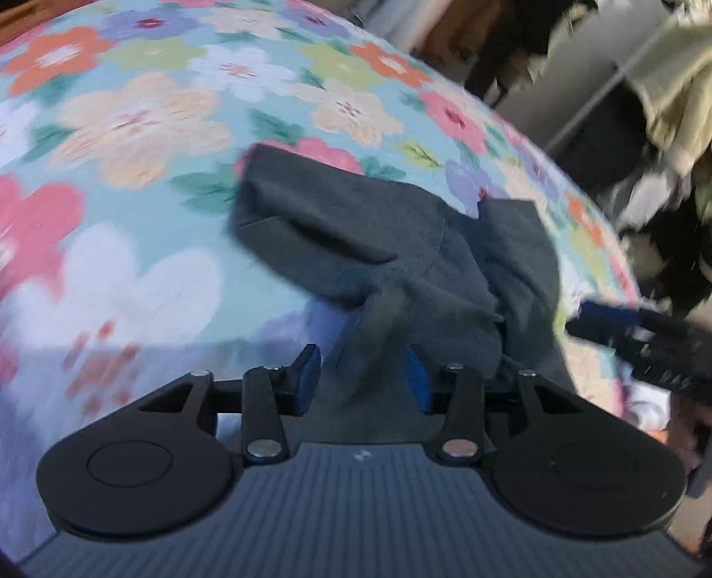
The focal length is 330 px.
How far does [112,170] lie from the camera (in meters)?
0.19

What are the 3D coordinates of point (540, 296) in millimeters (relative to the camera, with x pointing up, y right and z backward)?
(-16, 156, -255)

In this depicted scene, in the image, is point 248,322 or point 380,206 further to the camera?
point 380,206

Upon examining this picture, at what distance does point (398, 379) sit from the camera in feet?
0.62

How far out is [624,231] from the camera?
3.917 feet

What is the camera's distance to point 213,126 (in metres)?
0.26

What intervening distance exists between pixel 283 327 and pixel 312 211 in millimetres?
88

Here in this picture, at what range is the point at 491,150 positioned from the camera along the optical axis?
1.769ft

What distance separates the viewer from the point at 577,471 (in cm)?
4.6

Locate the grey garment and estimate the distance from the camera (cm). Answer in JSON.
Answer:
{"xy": [378, 249], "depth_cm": 25.0}

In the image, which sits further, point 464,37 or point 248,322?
point 464,37

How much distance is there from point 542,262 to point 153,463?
313 millimetres

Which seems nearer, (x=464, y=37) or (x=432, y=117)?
(x=432, y=117)

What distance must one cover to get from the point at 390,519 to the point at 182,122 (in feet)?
1.04

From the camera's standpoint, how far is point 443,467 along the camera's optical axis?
5.5 centimetres

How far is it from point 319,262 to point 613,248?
881 millimetres

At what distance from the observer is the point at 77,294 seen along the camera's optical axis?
144mm

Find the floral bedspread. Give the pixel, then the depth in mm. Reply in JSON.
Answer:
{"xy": [133, 134], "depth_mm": 214}

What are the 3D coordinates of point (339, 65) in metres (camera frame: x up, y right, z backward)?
(0.339, -0.031, -0.452)
